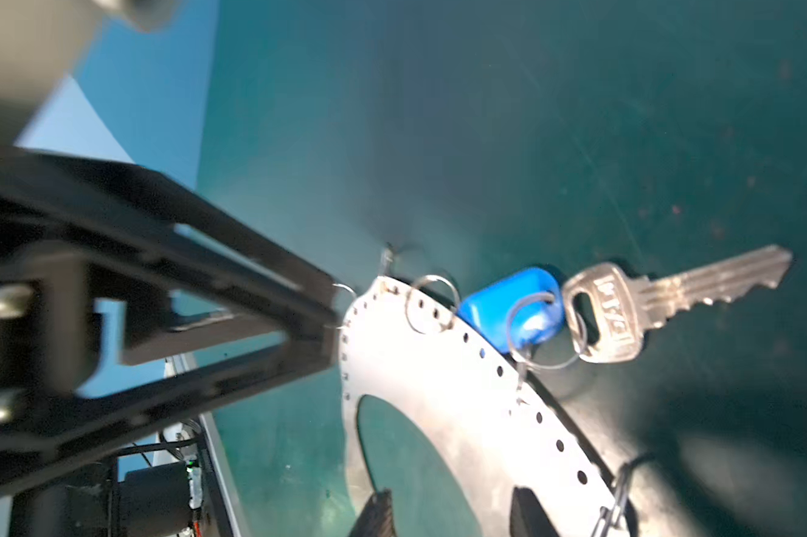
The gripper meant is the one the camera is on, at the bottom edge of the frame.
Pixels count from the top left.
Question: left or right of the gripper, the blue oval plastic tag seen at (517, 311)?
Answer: Easy: right.

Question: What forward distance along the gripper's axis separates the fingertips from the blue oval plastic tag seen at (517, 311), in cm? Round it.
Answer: About 5 cm along the axis.

